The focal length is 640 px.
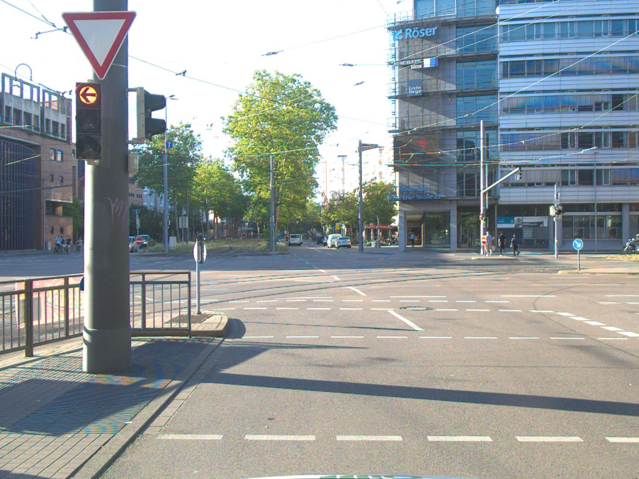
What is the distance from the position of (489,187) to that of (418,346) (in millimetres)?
48864

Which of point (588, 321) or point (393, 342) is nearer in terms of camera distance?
point (393, 342)

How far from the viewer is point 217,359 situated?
27.4 feet

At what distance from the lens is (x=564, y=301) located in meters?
15.7

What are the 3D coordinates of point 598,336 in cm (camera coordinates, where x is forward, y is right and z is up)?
(1027, 449, -150)

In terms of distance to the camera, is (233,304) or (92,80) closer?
(92,80)

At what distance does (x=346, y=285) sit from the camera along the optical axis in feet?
68.6

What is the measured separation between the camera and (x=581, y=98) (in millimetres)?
58767

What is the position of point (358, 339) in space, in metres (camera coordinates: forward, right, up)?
(9.83, 0.60, -1.46)

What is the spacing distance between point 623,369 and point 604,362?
1.50 feet

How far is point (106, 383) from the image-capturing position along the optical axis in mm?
6836

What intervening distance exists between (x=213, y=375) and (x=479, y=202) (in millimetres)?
57420

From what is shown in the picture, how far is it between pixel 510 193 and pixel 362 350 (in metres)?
54.2

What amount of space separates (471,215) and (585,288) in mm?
49485

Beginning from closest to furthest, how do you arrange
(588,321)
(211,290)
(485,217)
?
(588,321), (211,290), (485,217)

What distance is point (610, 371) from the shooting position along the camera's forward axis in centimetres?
751

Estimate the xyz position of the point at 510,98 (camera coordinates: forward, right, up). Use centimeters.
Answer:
(5996, 1791, 1260)

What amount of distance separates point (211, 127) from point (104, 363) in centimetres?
1680

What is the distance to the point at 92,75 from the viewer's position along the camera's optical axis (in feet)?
24.0

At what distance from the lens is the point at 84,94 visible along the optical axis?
715 cm

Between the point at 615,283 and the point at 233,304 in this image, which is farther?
the point at 615,283

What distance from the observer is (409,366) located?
309 inches

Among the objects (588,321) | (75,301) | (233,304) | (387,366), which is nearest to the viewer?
(387,366)
